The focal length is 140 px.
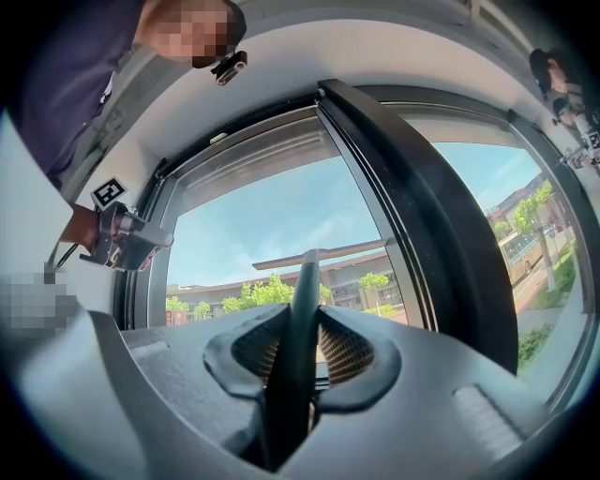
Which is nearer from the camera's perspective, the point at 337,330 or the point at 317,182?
the point at 337,330

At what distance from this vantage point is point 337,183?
35.2 cm

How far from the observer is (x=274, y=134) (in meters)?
0.46

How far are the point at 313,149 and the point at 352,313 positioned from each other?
1.516 feet

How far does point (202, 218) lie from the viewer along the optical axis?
1.519ft

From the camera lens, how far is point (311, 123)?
426mm

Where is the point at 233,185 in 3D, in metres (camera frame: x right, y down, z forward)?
(-0.244, -0.199, 0.466)

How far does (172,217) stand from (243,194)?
356 mm

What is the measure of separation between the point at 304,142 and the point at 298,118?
108mm

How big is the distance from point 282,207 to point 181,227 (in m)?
0.45

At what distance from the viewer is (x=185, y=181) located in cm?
53.1

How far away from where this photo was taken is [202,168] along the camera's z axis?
51.8 cm

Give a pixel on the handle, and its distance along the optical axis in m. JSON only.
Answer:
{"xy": [300, 319], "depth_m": 0.096}

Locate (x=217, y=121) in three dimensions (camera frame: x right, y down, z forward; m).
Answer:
(-0.339, -0.482, 0.428)

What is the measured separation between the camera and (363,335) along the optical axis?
0.06 metres

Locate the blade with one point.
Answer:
[314,255]

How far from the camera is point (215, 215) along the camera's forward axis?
0.45 metres

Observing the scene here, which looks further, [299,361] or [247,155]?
[247,155]
